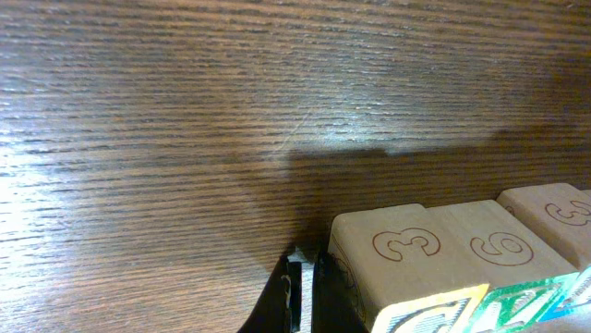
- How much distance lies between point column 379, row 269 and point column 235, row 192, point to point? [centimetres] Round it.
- roughly 4 centimetres
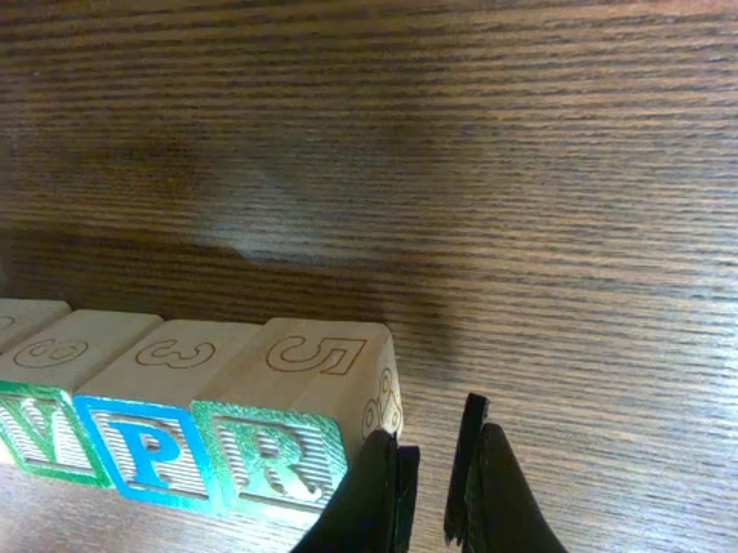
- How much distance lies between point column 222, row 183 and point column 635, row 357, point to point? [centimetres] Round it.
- roughly 9 centimetres
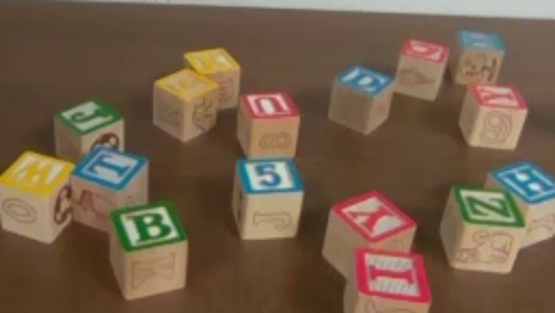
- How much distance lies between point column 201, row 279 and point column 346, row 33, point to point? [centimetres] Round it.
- roughly 32 centimetres
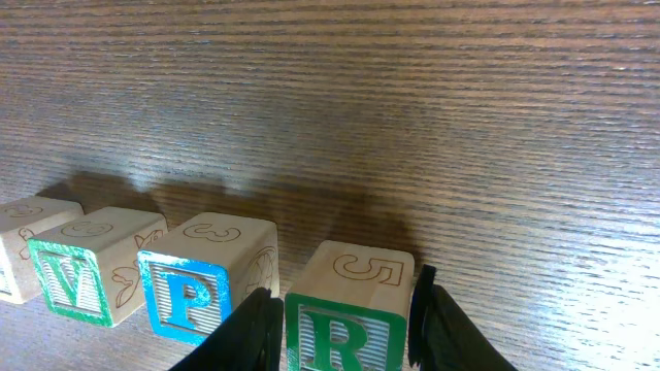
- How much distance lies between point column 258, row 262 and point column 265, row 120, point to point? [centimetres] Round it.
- roughly 4 centimetres
